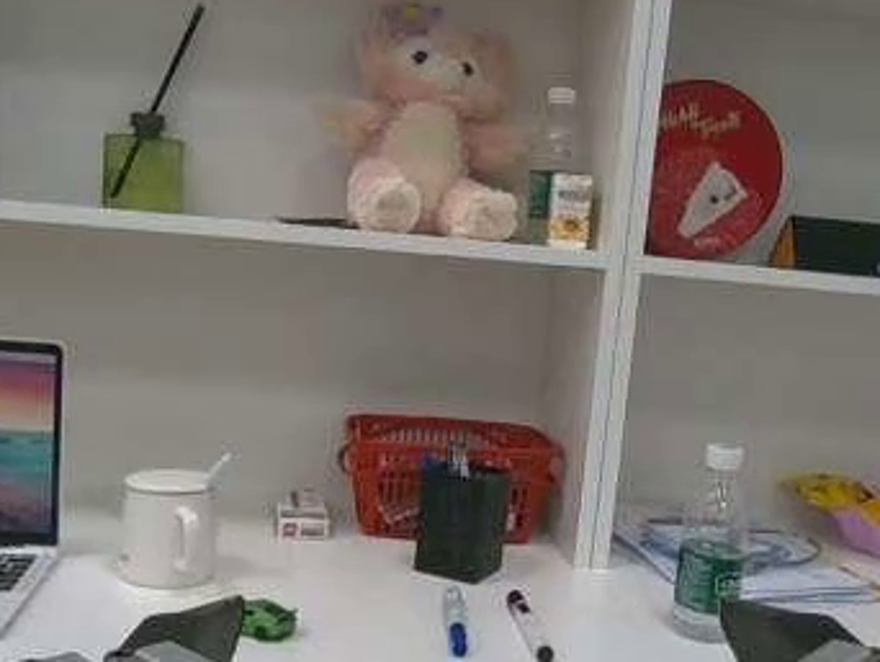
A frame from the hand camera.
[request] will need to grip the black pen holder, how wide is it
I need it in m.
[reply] 0.090
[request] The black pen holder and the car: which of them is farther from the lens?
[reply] black pen holder
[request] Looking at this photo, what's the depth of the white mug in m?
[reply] 0.890
